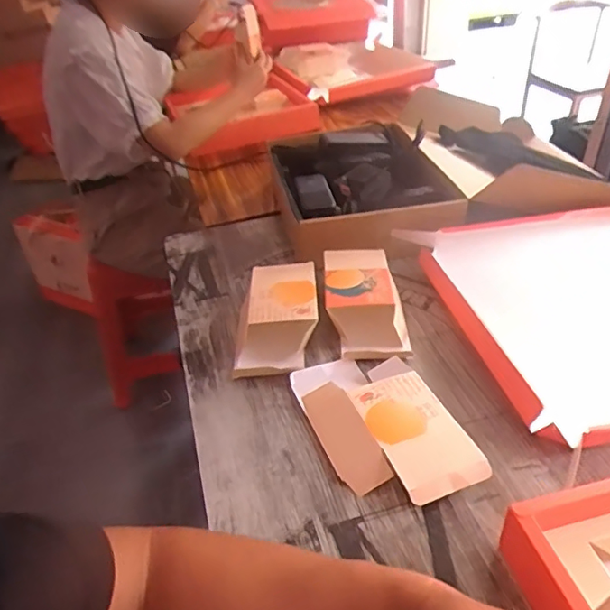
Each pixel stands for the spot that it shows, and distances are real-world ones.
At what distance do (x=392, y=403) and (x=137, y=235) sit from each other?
97.3cm

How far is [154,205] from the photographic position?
128.8cm

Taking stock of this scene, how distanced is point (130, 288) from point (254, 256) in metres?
0.705

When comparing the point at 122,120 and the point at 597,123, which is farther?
the point at 597,123

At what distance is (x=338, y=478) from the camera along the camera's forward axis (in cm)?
51.8

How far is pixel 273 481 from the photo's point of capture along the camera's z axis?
525mm

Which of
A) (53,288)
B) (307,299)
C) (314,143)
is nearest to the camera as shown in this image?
(307,299)

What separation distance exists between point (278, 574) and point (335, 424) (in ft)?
0.648

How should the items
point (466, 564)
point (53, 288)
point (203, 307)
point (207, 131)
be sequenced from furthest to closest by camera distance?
point (53, 288) > point (207, 131) > point (203, 307) > point (466, 564)

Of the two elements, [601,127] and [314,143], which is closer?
[314,143]

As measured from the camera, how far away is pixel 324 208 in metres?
0.849

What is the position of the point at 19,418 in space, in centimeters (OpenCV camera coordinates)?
(-89.7, 35.6, 169.0)

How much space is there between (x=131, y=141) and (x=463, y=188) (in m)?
0.689

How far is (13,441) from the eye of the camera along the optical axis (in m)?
1.664

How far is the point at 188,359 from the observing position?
67.7 cm

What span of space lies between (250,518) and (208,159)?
914 mm

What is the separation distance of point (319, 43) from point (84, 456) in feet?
4.799

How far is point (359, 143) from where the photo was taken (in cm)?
98.8

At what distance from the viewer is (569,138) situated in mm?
1627

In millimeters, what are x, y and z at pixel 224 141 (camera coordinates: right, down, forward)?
(-194, -394, 1294)

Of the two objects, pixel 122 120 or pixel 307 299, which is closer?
pixel 307 299

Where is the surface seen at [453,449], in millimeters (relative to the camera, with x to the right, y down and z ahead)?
(142, 138, 513)

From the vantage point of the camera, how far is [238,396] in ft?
2.033
